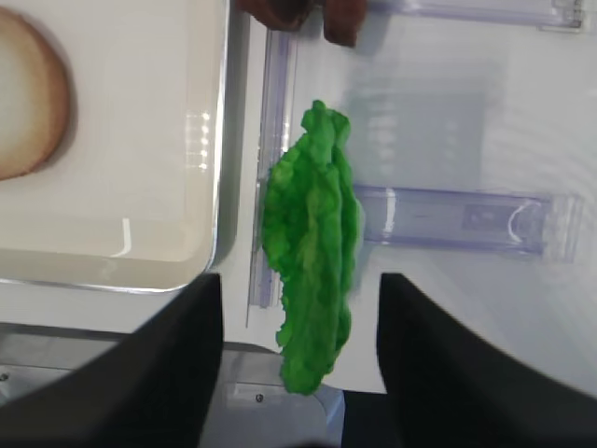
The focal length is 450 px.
How much space is there between your fingertips and the lettuce located at 312,253? A rough figure will do. Tell me briefly. -> 48 mm from the fingertips.
